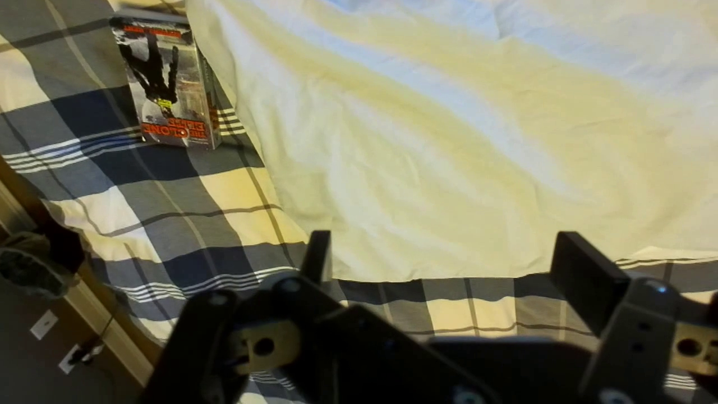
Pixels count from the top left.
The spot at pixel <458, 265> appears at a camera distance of 59.2cm.
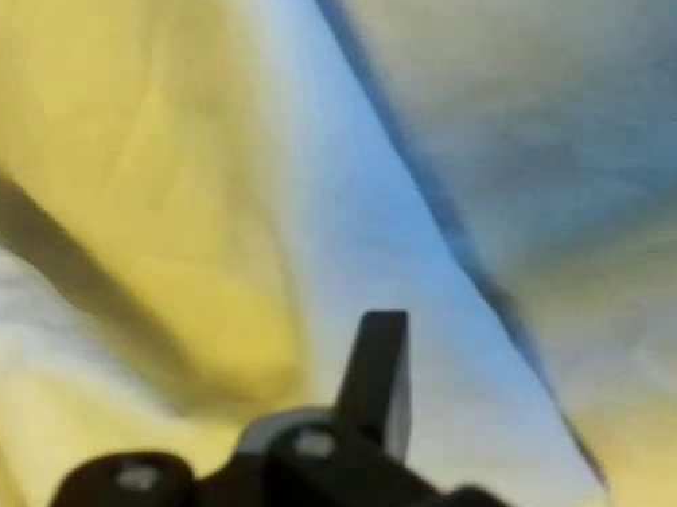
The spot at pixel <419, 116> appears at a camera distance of 23.3cm.
